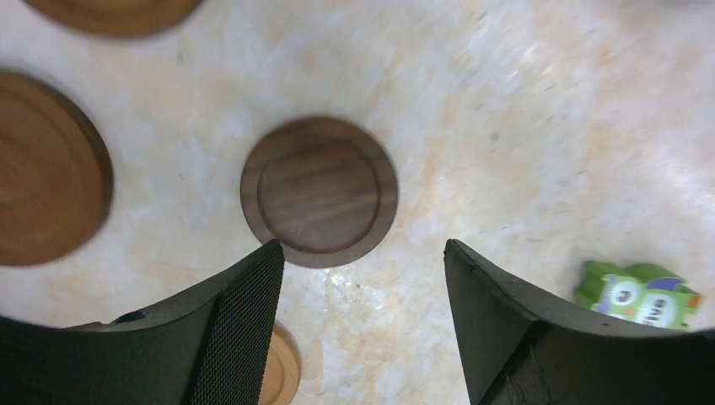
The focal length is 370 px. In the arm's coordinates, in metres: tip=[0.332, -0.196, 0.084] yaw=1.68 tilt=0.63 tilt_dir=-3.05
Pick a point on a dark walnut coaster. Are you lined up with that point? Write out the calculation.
Dark walnut coaster: at (319, 191)
Where the gripper would land, going straight down: (362, 209)
Offset right in the picture ≈ -0.025 m
Offset up in the picture ≈ 0.012 m
Picture right, in the arm's axes = (cos(yaw), sin(yaw)) = (cos(1.68), sin(1.68)) = (-0.109, 0.994)
Picture up, in the arm's axes = (-sin(yaw), cos(yaw)) = (-0.994, -0.109)
Move = offset right × picture right + offset up × picture up = -0.025 × (-0.109, 0.994) + 0.012 × (-0.994, -0.109) = (-0.009, -0.026) m
New position = tip + move = (0.332, -0.196) + (-0.009, -0.026) = (0.323, -0.222) m
Length of the move = √((-0.009)² + (-0.026)²) = 0.028 m
Lined up (within 0.02 m)? 0.028 ≥ 0.02, so no
